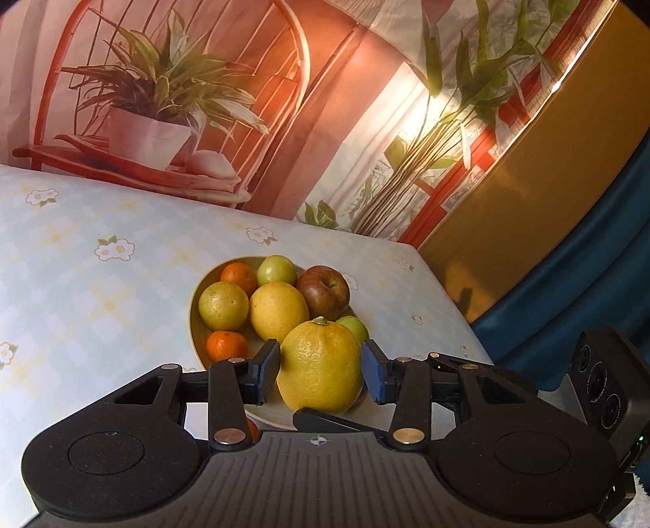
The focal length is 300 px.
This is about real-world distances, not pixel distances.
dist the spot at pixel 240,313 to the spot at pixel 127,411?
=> Looks like 19.4 cm.
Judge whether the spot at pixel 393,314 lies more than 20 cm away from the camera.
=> yes
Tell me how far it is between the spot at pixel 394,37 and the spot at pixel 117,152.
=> Approximately 47.2 cm.
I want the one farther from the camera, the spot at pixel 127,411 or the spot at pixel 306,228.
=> The spot at pixel 306,228, by depth.
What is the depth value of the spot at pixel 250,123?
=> The spot at pixel 250,123 sits about 42.1 cm away.
